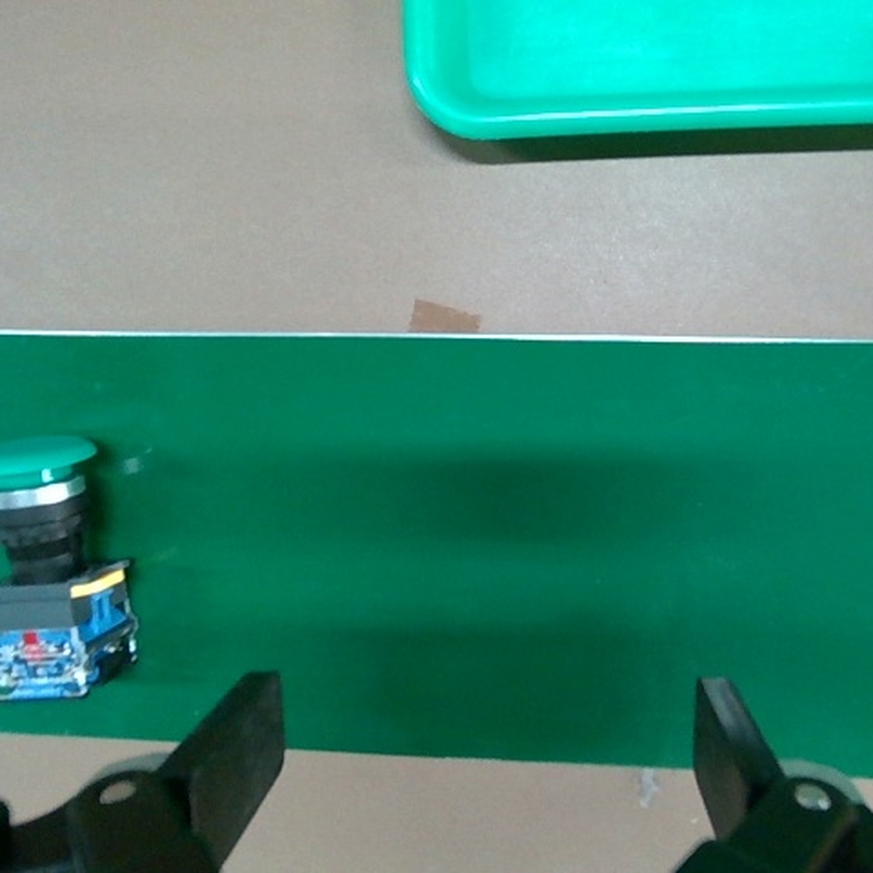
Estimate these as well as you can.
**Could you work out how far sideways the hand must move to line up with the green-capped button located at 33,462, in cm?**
It's 15.1 cm left.

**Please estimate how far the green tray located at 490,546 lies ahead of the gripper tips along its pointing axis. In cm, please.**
Roughly 7.6 cm ahead of the tips.

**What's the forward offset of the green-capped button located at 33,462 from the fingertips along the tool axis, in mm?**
67 mm ahead.

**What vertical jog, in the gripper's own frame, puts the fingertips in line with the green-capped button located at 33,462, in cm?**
Move 4.5 cm up.

